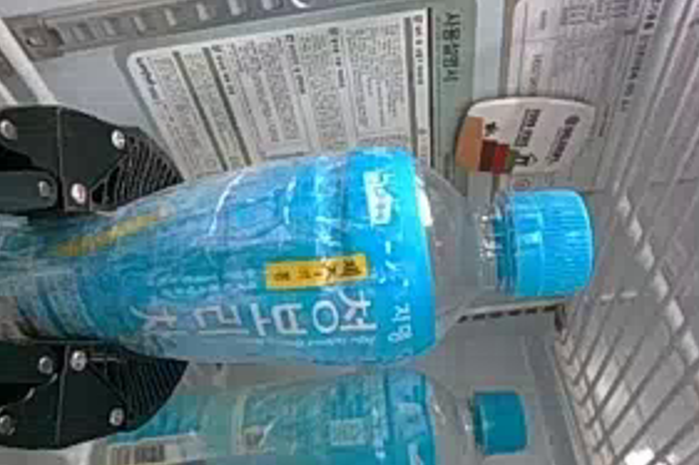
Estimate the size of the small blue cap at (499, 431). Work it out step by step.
Physical size ≈ 2.8 cm
Opposite edges: (499, 394), (499, 453)
Size in the image = 453 - 394 = 59 px
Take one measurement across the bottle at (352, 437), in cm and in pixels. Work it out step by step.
Physical size ≈ 19.8 cm
Opposite edges: (105, 461), (523, 421)
Size in the image = sqrt((523 - 105)^2 + (461 - 421)^2) = 420 px
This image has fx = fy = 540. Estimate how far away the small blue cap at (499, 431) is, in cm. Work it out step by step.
Depth = focal length * physical size / size in the image = 540 * 2.8 / 59 = 25.6 cm
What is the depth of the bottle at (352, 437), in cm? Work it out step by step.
Depth = focal length * physical size / size in the image = 540 * 19.8 / 420 = 25.5 cm
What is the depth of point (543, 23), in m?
0.24
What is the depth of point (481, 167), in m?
0.30
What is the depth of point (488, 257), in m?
0.11
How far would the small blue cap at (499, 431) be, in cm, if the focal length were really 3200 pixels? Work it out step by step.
Depth = focal length * physical size / size in the image = 3200 * 2.8 / 59 = 151.9 cm
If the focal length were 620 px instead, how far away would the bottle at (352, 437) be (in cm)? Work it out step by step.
Depth = focal length * physical size / size in the image = 620 * 19.8 / 420 = 29.2 cm
